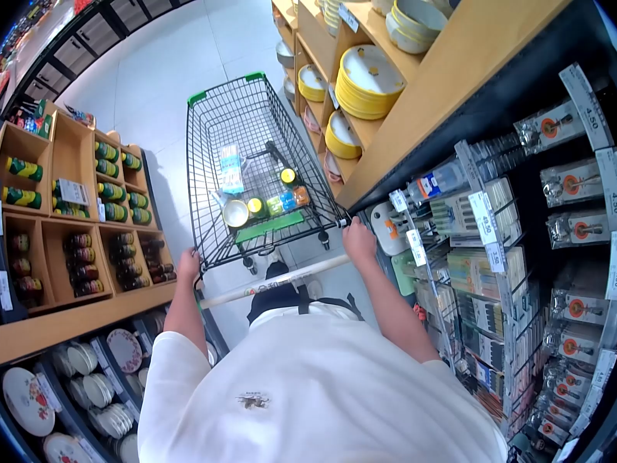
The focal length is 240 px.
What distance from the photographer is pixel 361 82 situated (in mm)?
585

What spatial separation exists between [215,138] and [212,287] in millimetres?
946

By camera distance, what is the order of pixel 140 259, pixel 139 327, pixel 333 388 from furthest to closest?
1. pixel 140 259
2. pixel 139 327
3. pixel 333 388

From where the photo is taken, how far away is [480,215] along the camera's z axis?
1.185 ft

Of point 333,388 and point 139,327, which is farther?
point 139,327

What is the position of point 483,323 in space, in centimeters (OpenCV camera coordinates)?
(50.6, 26.5, 51.4)

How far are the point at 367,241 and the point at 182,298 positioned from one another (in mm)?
469

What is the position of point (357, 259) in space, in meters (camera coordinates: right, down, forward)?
(0.118, 0.069, 0.567)

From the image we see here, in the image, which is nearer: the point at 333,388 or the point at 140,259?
the point at 333,388

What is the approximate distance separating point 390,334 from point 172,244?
5.146ft

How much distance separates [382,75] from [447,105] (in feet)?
1.512

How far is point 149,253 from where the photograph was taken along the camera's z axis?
53.81 inches

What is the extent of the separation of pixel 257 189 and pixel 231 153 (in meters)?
0.223

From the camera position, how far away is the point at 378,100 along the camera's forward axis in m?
0.605

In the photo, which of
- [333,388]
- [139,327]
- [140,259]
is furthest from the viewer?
[140,259]

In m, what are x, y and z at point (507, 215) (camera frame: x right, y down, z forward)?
(0.431, -0.038, 0.385)

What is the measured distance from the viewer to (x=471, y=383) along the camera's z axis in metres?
0.801

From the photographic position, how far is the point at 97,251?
31.28 inches

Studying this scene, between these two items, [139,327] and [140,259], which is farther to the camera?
[140,259]

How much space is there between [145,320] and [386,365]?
100.2 centimetres

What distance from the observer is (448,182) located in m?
0.484

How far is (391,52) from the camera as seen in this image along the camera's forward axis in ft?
1.230

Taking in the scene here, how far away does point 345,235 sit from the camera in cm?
61.7
